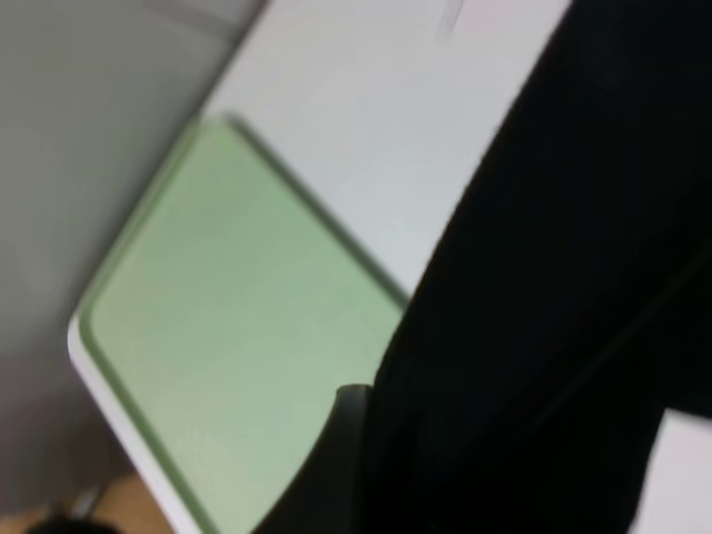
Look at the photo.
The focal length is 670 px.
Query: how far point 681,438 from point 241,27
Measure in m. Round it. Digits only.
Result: 0.42
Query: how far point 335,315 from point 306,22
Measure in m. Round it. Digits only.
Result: 0.22
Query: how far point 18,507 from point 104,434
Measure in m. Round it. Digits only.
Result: 0.17
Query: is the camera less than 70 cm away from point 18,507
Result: No
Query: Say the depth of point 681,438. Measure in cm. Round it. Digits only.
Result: 36
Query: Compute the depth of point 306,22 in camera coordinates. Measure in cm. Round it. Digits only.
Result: 50
